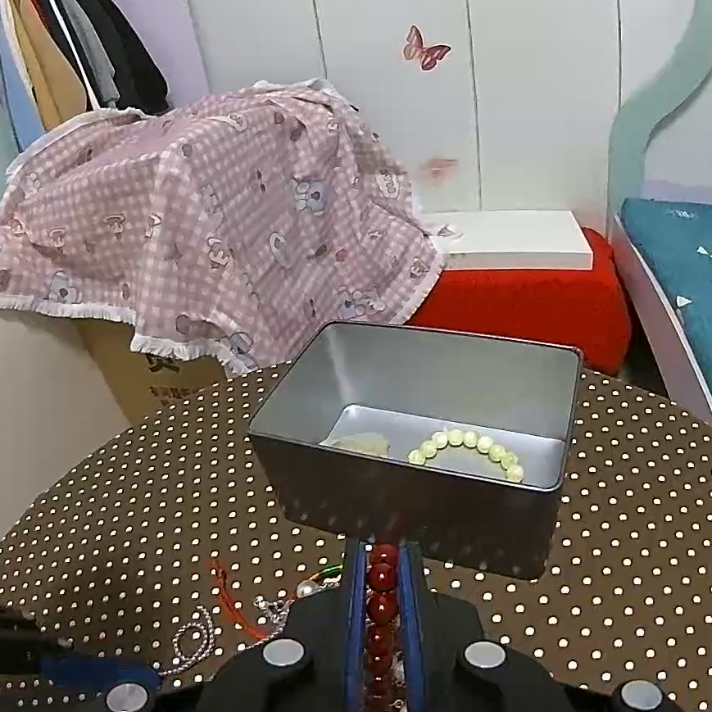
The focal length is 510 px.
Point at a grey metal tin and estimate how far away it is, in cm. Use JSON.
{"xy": [530, 387], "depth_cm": 26.2}
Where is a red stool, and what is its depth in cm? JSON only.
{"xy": [526, 299], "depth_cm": 115.9}
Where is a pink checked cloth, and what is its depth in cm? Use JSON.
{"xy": [208, 224], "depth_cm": 70.6}
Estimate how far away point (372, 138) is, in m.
1.03
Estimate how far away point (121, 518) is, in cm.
29.1
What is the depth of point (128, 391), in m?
1.09
